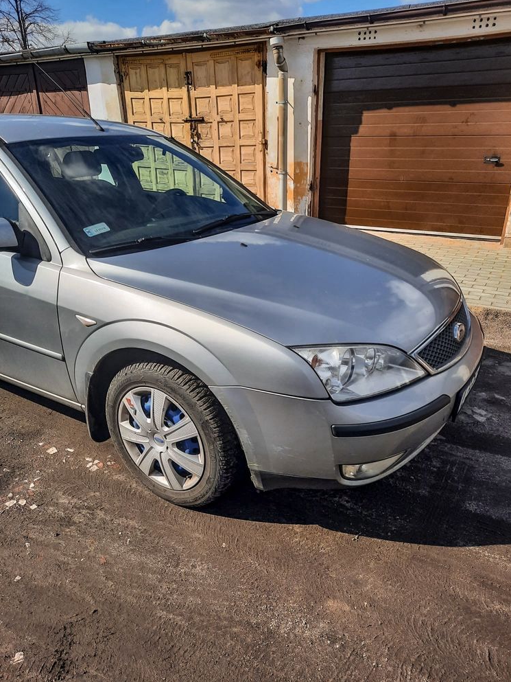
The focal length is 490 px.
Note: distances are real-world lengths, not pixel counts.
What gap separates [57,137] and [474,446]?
9.89 feet

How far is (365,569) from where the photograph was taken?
2.12 m

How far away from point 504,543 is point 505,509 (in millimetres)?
235

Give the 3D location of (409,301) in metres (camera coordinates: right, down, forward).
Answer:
(0.74, -0.19, 2.36)

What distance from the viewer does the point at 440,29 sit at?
662cm

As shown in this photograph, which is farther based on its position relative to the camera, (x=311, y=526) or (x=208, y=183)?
(x=208, y=183)

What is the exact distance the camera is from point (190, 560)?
2.17m

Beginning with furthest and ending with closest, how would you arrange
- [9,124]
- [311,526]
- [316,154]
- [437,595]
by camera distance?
[316,154], [9,124], [311,526], [437,595]

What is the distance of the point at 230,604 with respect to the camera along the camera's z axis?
197cm

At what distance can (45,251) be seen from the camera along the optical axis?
2.46m

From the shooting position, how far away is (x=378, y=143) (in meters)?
7.82

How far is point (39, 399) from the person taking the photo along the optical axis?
345cm

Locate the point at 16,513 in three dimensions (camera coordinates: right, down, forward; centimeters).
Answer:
(-118, 85, 245)

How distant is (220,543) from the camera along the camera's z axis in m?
2.26

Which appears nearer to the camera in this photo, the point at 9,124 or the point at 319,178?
the point at 9,124

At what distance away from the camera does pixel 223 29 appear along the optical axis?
25.4 feet

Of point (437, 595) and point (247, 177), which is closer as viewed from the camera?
point (437, 595)

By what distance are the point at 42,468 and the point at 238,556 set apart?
1.27 metres

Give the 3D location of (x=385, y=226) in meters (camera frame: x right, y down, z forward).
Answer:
(2.18, -1.93, 8.32)

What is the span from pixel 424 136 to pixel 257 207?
524 centimetres

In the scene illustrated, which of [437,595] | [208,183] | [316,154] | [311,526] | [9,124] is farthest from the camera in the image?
[316,154]

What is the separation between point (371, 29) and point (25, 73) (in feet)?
24.0

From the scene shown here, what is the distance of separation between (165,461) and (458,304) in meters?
1.74
